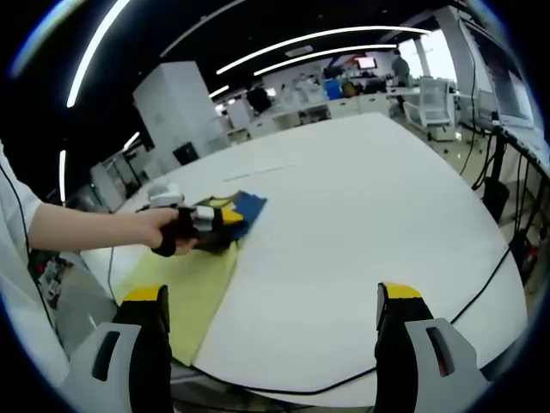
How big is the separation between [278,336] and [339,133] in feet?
2.477

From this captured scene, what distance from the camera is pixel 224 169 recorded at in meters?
0.835

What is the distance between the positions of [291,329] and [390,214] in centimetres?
23.5

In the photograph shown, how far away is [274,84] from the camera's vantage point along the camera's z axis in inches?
256.57

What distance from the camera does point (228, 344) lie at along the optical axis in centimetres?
18.1

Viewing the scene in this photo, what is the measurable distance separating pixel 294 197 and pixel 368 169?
19.8 cm

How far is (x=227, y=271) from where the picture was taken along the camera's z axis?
0.948 feet

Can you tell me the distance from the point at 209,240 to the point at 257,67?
298.38 inches

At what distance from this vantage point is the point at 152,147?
9.990 feet

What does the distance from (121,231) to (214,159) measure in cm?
100.5

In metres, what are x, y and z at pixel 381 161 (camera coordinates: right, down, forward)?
(0.287, -0.119, 0.403)

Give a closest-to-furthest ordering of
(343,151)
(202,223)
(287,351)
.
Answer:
(287,351), (202,223), (343,151)

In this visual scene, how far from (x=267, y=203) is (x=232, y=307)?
259mm

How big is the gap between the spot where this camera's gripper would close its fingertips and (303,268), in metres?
0.130

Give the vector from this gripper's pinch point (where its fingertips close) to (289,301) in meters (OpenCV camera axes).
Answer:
(0.011, 0.066, 0.085)

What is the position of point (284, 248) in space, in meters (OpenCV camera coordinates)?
(0.020, 0.068, 0.298)

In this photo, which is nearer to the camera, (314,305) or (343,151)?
(314,305)

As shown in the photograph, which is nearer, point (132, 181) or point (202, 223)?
point (202, 223)

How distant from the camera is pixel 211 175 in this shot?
83.3cm

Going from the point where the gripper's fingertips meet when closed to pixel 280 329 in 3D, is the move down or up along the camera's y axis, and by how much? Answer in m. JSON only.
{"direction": "down", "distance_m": 0.091}

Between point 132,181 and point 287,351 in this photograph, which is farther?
point 132,181

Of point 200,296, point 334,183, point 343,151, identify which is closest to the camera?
point 200,296

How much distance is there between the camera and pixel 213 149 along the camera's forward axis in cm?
312.7

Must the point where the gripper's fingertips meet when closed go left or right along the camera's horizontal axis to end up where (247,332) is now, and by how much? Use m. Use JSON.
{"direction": "left", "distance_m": 0.043}

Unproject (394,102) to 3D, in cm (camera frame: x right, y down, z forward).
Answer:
(290.7, -248.5, 309.0)

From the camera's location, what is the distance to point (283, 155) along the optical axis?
693 mm

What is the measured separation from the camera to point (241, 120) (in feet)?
8.105
